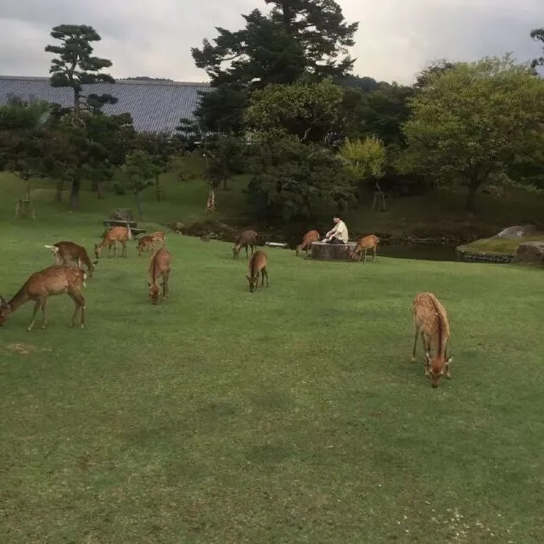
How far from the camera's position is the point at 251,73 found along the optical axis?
35.2 metres

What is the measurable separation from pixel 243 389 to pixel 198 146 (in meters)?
35.2

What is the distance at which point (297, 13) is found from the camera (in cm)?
3641

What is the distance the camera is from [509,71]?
32625mm

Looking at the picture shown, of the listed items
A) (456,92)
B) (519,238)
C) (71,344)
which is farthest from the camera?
(456,92)

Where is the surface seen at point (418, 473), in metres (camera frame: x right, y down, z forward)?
(1.18, 1.62, 4.86)

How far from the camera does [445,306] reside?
35.6 feet

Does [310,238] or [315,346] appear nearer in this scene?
[315,346]

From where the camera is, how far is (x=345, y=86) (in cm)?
3919

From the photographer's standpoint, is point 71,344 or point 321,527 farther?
point 71,344

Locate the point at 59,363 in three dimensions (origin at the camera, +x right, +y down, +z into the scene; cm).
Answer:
(-249, 107, 712)

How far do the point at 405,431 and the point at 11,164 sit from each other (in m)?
23.4

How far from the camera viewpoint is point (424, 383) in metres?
6.83

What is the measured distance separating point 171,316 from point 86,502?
5.37 metres

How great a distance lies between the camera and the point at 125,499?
438 cm

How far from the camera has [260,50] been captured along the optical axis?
1329 inches

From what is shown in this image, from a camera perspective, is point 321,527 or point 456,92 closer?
point 321,527

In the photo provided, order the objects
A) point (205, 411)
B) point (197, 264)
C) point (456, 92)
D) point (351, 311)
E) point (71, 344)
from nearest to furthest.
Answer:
point (205, 411) < point (71, 344) < point (351, 311) < point (197, 264) < point (456, 92)

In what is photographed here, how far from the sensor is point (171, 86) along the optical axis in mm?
49750

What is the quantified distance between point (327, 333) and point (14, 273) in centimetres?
741

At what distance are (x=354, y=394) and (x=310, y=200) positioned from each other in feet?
79.6

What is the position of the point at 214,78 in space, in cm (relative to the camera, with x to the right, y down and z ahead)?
(-359, -1204, 3778)

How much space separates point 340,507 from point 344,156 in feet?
103
